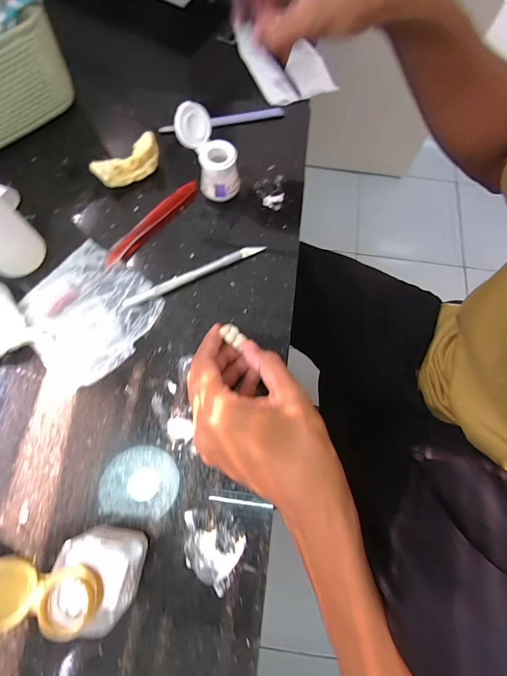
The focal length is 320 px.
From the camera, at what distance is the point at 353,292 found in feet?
1.879

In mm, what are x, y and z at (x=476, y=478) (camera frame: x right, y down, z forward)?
(136, 85, 196)

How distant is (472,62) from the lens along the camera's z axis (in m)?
0.280

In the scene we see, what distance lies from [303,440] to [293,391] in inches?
1.35

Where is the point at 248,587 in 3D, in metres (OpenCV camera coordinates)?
(-0.004, 0.175, 0.225)

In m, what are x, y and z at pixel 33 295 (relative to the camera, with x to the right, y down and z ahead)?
(-0.197, -0.038, 0.289)

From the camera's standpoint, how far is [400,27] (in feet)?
0.817

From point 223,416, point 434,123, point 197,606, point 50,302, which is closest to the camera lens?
point 223,416

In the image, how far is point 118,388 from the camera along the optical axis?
268 mm

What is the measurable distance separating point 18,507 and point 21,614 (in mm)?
94

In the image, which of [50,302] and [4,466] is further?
[50,302]

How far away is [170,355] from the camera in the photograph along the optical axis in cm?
27.9

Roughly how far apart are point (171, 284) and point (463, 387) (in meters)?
0.326

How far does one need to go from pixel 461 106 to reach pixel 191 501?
1.417 ft

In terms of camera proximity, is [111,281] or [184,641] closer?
[184,641]

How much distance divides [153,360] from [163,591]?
0.547 ft

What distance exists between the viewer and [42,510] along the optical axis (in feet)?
0.777

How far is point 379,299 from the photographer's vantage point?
56.2 cm

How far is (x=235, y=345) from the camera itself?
25.4 centimetres

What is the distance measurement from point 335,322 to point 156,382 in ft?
1.203

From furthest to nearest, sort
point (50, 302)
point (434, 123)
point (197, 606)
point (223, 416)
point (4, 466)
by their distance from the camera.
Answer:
1. point (434, 123)
2. point (50, 302)
3. point (4, 466)
4. point (197, 606)
5. point (223, 416)

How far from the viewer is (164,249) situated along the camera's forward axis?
31.1 cm

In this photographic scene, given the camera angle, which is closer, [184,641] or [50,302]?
[184,641]
